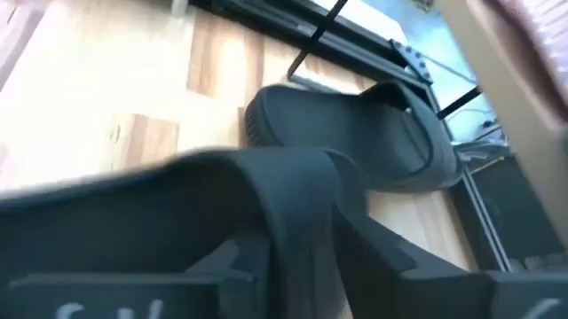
From where this photo was taken, how far away is point (195,89)? I need it in cm. Round it. Just the number.
Answer: 20
Between point (14,234) and point (78,136), which is nearer the lens?
Answer: point (14,234)
Find the distance between point (193,43) and point (156,225). I need it in cm. Round it. Just the number.
Answer: 15
distance camera point (193,43)
I need it in cm. Round it. Just the number.
Answer: 22
Any idea how far point (78,136) is from point (74,167)? I need it in cm. Round it. Just the number.
Answer: 2
Point (99,173) — depth? I need it in cm. Round it. Just the number.
Answer: 15
